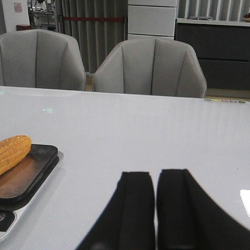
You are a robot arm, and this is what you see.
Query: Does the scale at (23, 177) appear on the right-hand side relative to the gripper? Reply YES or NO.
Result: NO.
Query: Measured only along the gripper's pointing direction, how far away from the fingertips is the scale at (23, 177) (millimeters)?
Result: Around 216 mm forward.
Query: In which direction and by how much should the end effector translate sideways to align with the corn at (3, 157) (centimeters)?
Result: 21.0 cm to the left, roughly.
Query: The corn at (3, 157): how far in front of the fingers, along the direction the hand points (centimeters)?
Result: Close to 22.2 cm.
